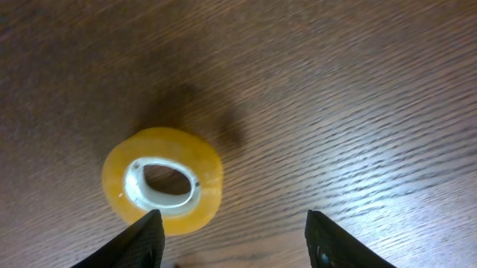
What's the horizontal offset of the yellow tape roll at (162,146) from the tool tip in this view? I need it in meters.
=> left 0.034 meters
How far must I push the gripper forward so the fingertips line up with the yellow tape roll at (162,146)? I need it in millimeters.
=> ~26 millimeters
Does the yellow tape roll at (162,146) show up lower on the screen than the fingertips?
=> no
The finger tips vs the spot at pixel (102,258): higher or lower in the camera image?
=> higher
